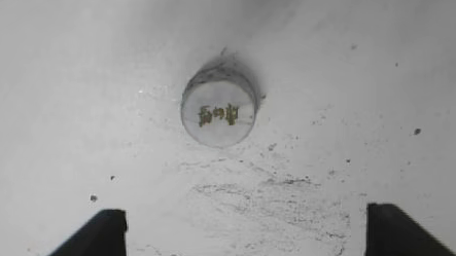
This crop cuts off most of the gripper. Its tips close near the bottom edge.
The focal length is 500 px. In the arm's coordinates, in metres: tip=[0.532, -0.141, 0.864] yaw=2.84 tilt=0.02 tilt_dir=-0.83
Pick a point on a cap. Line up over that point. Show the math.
Cap: pixel (219, 112)
Going straight down, the gripper lands at: (249, 122)
Gap right in the picture ≈ -0.011 m
Gap up in the picture ≈ 0.004 m
Picture right, in the arm's axes = (cos(yaw), sin(yaw)) = (cos(2.84), sin(2.84)) = (-0.955, 0.297)
Picture up, in the arm's axes = (-sin(yaw), cos(yaw)) = (-0.297, -0.955)
Move = gap right × picture right + gap up × picture up = -0.011 × (-0.955, 0.297) + 0.004 × (-0.297, -0.955) = (0.009, -0.007) m
Target = tip + move = (0.532, -0.141) + (0.009, -0.007) = (0.541, -0.148) m
Distance to move = √(0.009² + (-0.007)²) = 0.011 m
Already lined up (within 0.02 m)? 0.011 < 0.02, so yes
